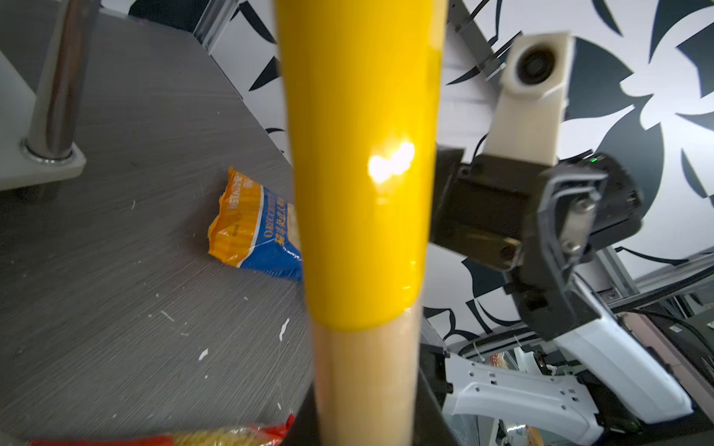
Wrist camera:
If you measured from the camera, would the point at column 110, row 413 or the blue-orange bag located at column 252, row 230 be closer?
The point at column 110, row 413

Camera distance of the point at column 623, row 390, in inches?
11.3 inches

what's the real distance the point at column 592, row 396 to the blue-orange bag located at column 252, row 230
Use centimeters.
50.0 centimeters

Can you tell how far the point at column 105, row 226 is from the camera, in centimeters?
28.9 centimeters

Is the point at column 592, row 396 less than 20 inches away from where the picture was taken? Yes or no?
Yes

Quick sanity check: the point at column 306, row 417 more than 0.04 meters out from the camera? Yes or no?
Yes

